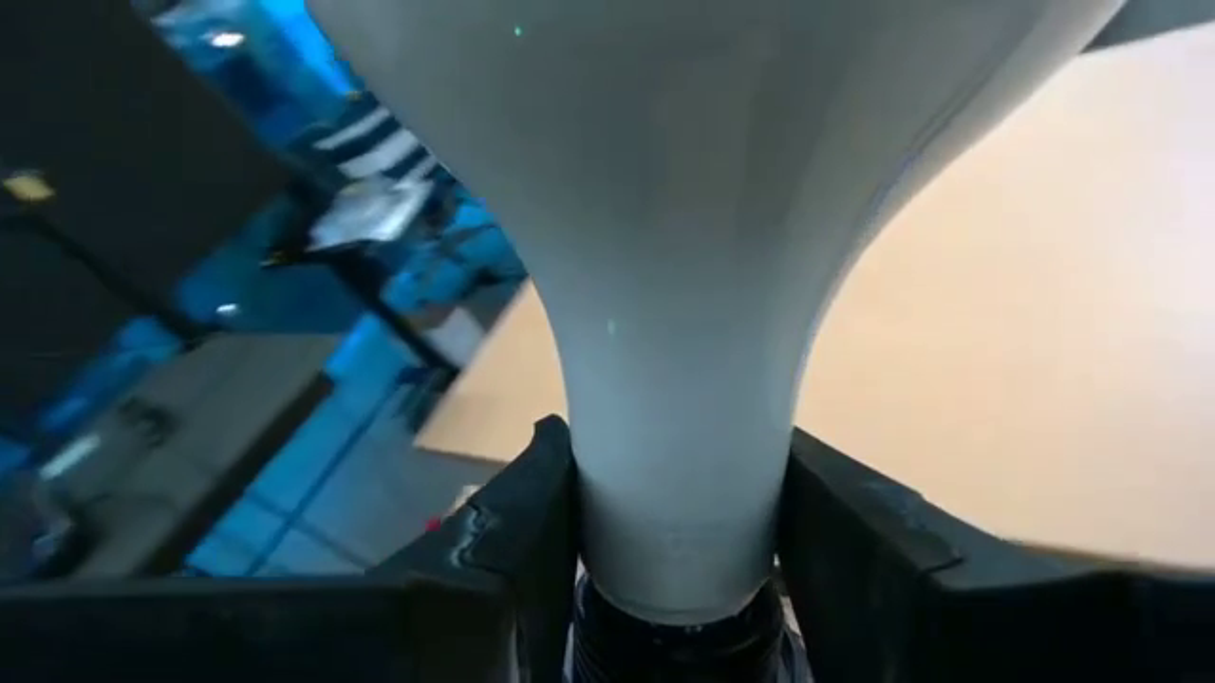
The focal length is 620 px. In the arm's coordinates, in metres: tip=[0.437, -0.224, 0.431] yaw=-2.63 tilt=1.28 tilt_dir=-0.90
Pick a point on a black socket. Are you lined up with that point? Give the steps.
Black socket: pixel (676, 634)
Where the gripper would land, going straight down: below the image
Offset right in the image ≈ -0.006 m
Offset up in the image ≈ -0.029 m (measured in the arm's xy plane; from this camera angle, the point appears above the landing spot)
Image right, in the arm's axes = (cos(yaw), sin(yaw)) = (cos(-2.63), sin(-2.63)) = (-0.872, -0.490)
Image up, in the arm's axes = (-sin(yaw), cos(yaw)) = (0.490, -0.872)
Move = offset right · image right + offset up · image up = -0.006 · (-0.872, -0.490) + (-0.029) · (0.490, -0.872) = (-0.009, 0.028) m
New position = tip + move = (0.437, -0.224) + (-0.009, 0.028) = (0.428, -0.196) m
Distance to move = √((-0.009)² + 0.028²) = 0.029 m
Lined up (within 0.02 m)? 0.029 ≥ 0.02, so no
